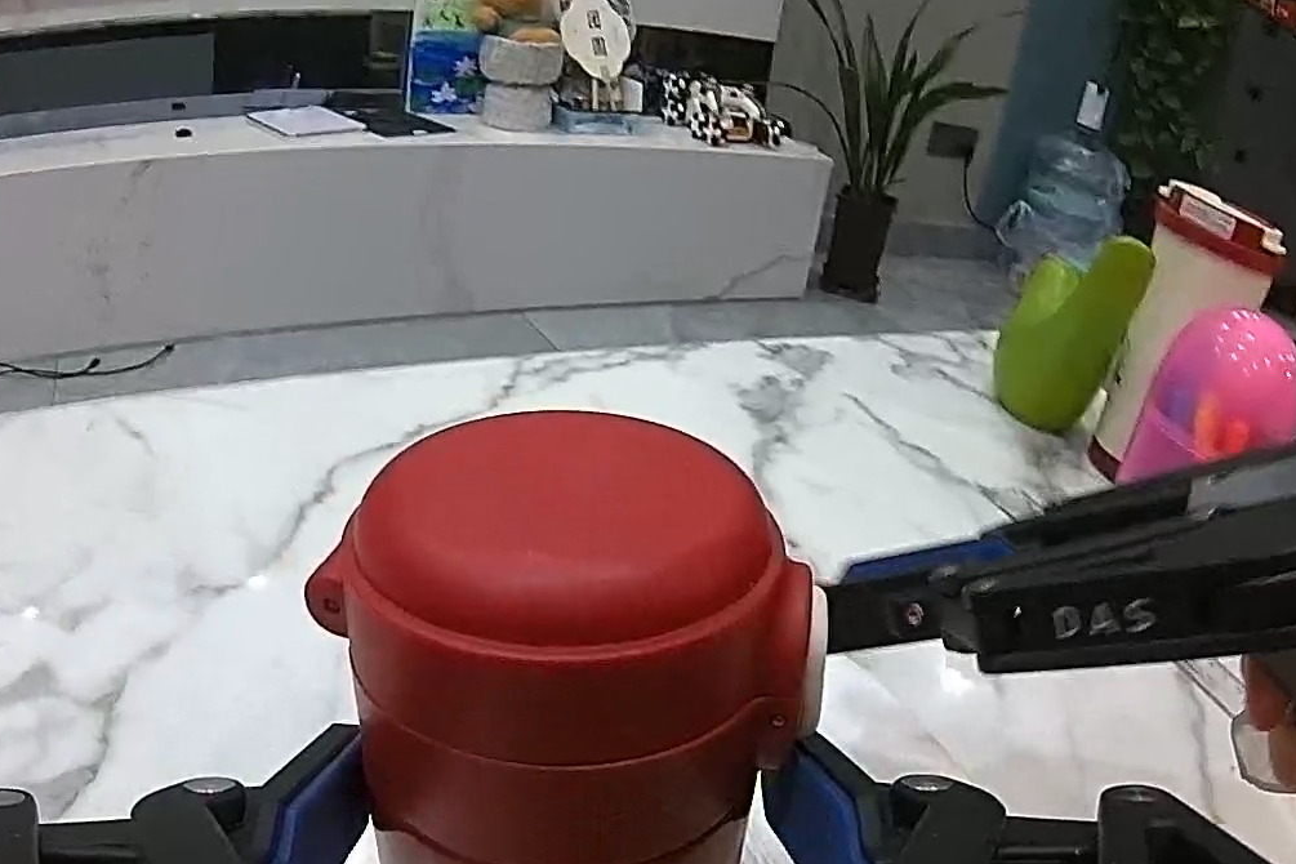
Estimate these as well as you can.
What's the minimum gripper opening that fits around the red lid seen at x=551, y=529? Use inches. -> 2.0 in.
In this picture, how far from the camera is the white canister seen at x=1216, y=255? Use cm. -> 44.2 cm.
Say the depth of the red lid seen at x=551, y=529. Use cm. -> 10.5 cm.
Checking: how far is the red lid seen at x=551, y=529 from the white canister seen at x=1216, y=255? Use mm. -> 518 mm.
